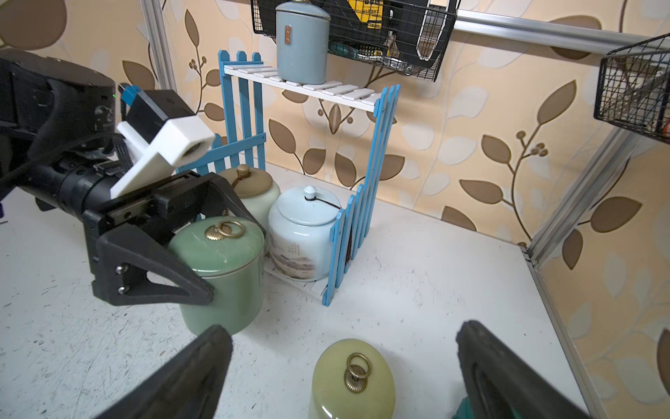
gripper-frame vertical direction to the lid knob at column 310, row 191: Down.
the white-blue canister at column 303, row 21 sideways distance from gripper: Left: 5 cm.
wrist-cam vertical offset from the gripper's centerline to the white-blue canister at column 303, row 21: Up: 15 cm.
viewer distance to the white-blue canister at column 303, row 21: 32 cm.
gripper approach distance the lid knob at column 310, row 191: 26 cm.
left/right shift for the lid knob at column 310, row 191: Left: 5 cm.
